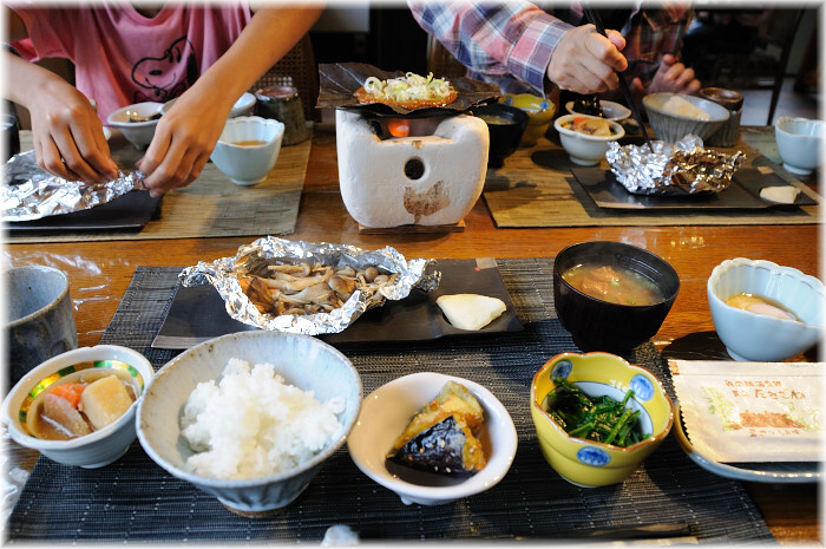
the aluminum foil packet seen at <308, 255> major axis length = 21 cm
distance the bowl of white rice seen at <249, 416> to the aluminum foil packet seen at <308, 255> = 21 cm
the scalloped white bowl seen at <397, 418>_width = 10 cm
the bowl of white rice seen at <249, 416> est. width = 13 cm
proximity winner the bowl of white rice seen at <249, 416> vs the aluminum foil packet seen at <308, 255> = the bowl of white rice
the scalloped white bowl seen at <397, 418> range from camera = 40 cm
